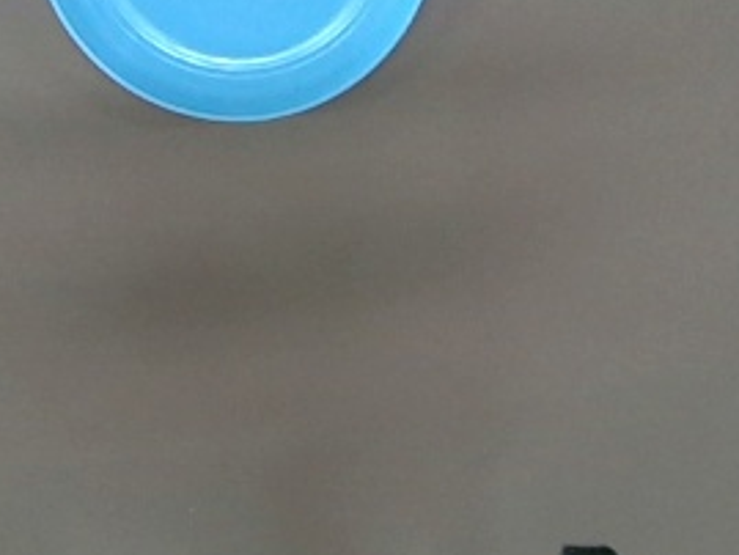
<question>How far is point [100, 144] from point [28, 20] in mm? Just the number.</question>
<answer>74</answer>
<question>What is the depth value of point [407, 100] in mm? Just the number.</question>
<answer>562</answer>
<question>Which one's nearer, point [100, 144] or point [306, 548]?</question>
<answer>point [100, 144]</answer>
<question>ok so point [28, 20] and point [215, 435], which one is further away from the camera in this shot</question>
<answer>point [215, 435]</answer>
<question>Compute the depth of point [212, 515] in camera coordinates. (in mm) Just the number.</question>
<answer>647</answer>
